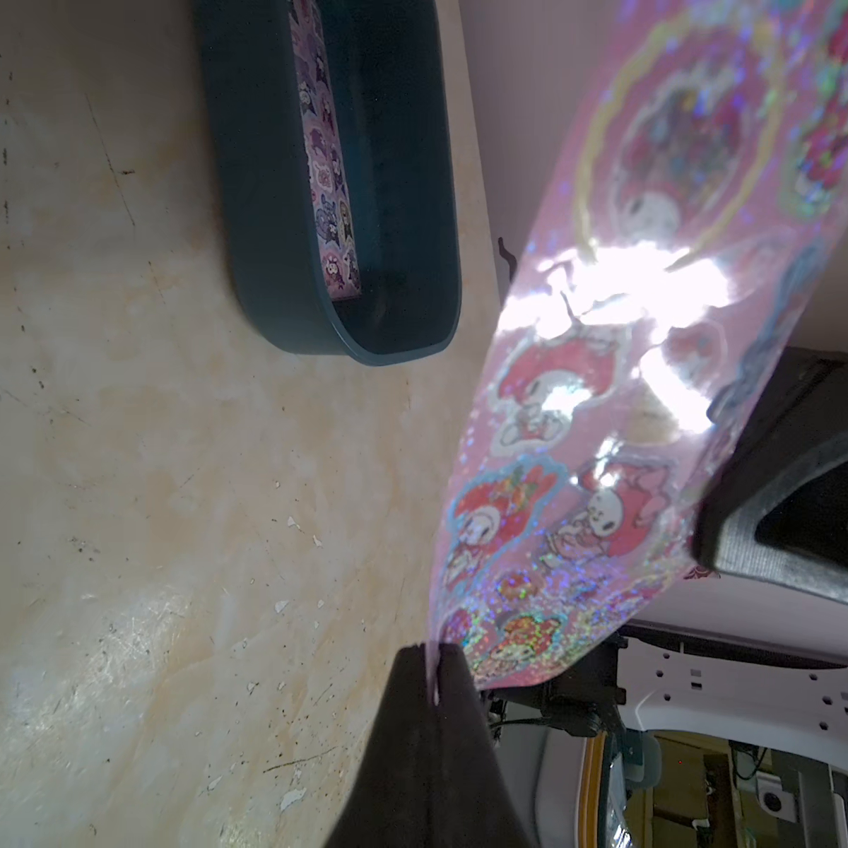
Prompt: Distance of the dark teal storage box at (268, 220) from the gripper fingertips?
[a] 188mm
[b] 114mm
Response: a

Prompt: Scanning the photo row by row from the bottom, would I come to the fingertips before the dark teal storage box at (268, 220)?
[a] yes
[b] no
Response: a

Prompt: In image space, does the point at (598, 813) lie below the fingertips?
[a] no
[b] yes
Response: b

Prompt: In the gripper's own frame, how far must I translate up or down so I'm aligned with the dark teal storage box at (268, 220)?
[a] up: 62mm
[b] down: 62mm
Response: a

